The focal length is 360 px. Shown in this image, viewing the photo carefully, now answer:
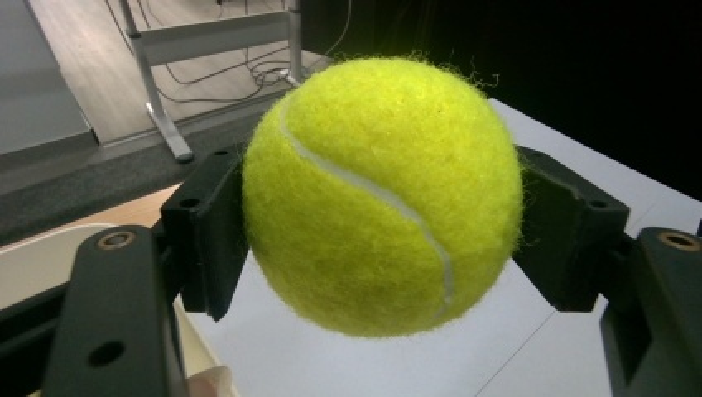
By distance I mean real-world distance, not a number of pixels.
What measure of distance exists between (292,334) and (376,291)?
0.253 meters

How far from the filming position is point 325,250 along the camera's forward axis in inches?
2.97

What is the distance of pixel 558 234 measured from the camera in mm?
85

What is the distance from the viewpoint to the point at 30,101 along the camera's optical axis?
4.396 feet

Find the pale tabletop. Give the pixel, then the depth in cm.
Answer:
[530, 348], 31.5 cm

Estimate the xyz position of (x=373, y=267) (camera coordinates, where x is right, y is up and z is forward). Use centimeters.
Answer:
(0.5, -1.4, 7.3)

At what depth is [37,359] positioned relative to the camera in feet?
0.214

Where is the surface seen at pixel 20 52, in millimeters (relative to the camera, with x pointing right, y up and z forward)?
(-1148, 510, 1243)

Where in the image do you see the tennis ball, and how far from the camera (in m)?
(381, 194), 0.070 m

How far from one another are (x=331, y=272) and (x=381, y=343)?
25.4cm

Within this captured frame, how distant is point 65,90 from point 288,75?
1099 millimetres

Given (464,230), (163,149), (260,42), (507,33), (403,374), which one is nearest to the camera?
(464,230)

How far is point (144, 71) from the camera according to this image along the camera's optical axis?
4.871 ft

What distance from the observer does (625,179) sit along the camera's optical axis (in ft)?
1.698

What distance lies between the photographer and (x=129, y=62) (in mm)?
2165

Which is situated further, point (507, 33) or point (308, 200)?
point (507, 33)

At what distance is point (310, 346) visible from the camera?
0.297 metres

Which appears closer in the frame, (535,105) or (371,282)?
(371,282)

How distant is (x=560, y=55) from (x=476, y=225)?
1.339 meters
